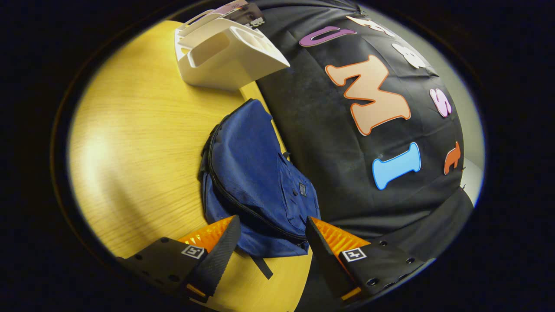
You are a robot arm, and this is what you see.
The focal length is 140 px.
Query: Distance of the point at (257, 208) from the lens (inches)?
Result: 6.0 inches
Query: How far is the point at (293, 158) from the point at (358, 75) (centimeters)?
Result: 56.6 centimeters
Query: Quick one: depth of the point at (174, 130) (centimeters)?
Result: 14.7 centimeters
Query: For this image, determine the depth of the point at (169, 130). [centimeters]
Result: 13.9 centimeters
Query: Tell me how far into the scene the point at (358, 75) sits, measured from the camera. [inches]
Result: 17.2 inches
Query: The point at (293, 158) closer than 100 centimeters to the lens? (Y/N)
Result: Y
